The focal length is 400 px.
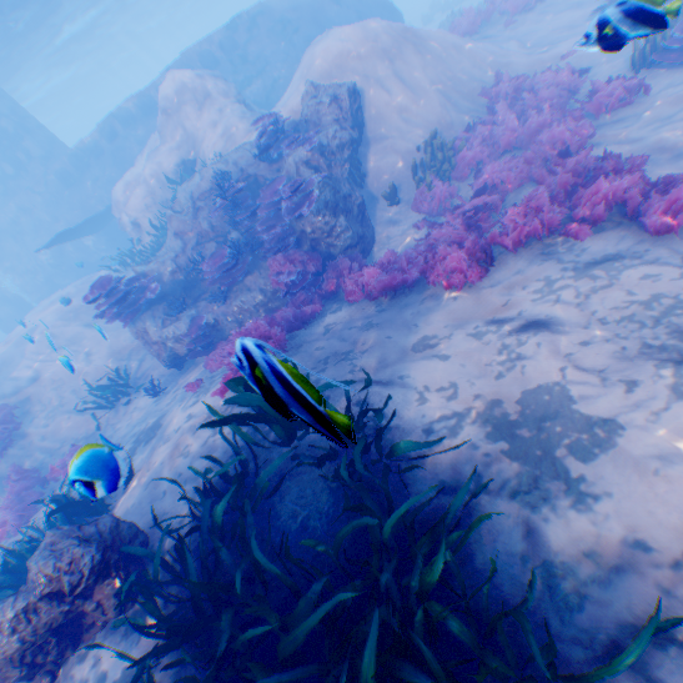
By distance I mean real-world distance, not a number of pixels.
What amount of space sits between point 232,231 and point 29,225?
2156cm

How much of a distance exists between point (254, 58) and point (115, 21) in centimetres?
2410

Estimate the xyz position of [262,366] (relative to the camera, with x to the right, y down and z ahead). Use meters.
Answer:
(-0.27, 0.09, 1.38)

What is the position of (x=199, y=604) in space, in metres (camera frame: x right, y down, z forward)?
(-1.39, 2.59, 3.80)

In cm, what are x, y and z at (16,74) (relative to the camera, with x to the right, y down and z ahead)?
(-2414, -1977, 3074)

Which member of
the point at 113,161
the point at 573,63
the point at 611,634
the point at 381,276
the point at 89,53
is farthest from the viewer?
the point at 89,53

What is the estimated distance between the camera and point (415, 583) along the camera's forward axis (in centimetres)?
316

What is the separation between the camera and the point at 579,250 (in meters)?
6.07

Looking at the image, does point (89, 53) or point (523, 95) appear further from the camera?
point (89, 53)

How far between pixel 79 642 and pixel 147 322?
7611mm

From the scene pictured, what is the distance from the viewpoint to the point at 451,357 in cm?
548

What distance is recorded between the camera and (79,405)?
39.4 ft

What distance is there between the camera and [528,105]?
10839 mm

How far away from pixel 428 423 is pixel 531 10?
1894cm

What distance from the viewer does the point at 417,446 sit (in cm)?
428

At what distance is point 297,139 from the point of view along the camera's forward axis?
35.2 feet

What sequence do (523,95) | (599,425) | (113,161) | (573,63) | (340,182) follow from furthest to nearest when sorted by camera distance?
(113,161), (573,63), (523,95), (340,182), (599,425)

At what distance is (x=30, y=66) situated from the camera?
3127 centimetres

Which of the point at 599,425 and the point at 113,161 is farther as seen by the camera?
the point at 113,161

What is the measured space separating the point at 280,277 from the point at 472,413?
5546 millimetres

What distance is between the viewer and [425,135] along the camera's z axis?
11.7 m

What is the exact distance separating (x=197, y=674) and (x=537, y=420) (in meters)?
4.30

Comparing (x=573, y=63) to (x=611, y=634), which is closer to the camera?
(x=611, y=634)
